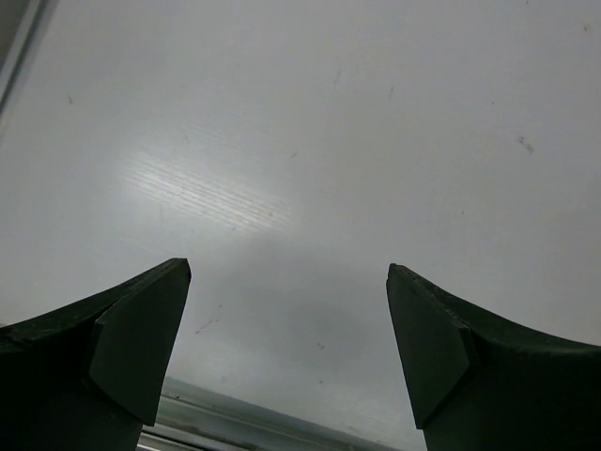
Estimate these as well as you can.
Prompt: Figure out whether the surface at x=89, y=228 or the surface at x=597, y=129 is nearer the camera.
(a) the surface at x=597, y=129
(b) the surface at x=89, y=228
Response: b

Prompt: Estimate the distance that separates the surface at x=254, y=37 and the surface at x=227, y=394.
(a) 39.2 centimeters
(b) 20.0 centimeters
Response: a

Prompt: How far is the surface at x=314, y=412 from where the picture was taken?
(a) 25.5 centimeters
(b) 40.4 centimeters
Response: b

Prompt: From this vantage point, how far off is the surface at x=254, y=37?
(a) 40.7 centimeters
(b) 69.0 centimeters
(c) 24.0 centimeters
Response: a

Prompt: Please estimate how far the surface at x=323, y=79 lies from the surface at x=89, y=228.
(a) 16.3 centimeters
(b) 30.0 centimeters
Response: b

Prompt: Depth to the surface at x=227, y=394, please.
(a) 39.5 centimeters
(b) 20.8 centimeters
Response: a

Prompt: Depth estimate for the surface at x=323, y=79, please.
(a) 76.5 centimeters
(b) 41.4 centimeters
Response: b

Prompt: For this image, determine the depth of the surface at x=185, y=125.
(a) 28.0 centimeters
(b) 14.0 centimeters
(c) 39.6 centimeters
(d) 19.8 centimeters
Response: c

